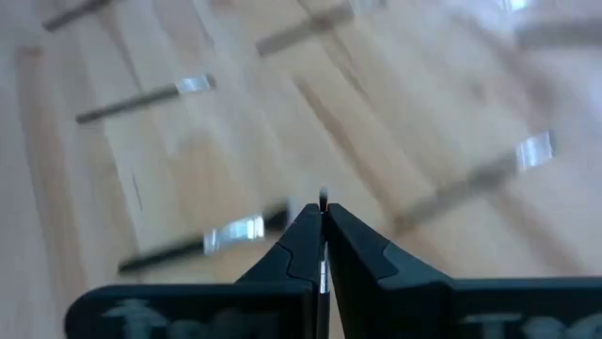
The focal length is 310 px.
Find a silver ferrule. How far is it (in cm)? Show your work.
Location: (245, 230)
Edges: (204, 242), (264, 225)
Apparent span = sqrt((264 - 204)^2 + (242 - 225)^2) = 62 px
Real span ≈ 4.8 cm
Depth = focal length * real span / apparent span = 310 * 4.8 / 62 = 24.0 cm
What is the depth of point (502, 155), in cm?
23.4
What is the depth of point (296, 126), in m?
0.267
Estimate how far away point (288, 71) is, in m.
0.293
